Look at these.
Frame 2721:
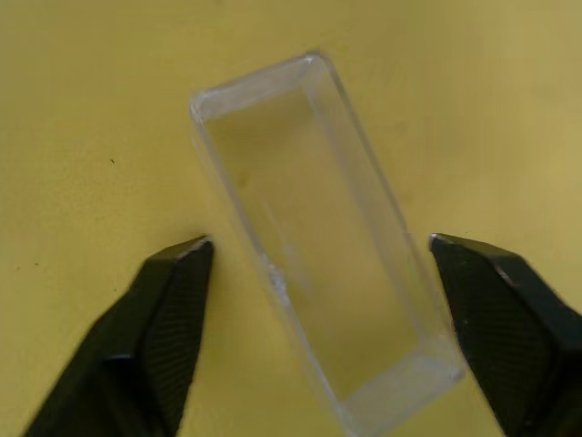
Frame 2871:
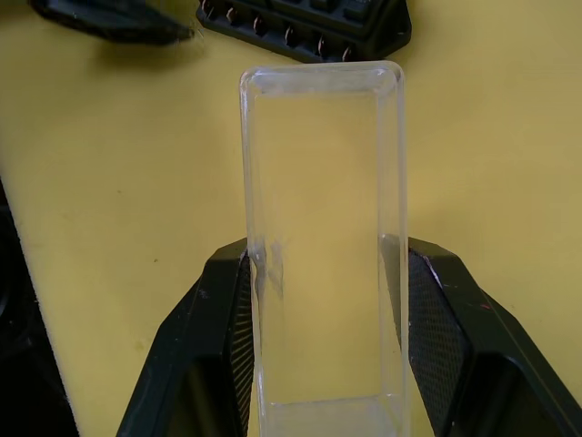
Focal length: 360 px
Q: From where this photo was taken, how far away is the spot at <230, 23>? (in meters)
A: 0.176m.
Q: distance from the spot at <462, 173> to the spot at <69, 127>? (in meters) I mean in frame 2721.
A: 0.129m.
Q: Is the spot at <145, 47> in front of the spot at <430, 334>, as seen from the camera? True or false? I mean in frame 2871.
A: False.
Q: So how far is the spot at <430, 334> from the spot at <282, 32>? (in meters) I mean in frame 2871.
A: 0.148m.
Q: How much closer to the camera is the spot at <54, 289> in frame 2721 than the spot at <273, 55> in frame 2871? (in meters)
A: 0.084m.
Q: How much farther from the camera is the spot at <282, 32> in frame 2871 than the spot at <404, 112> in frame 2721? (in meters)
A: 0.039m.
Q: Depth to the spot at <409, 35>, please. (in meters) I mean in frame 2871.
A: 0.155m.
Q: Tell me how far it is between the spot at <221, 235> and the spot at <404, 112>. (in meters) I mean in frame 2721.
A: 0.077m.
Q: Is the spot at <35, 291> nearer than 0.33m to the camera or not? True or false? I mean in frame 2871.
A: True.
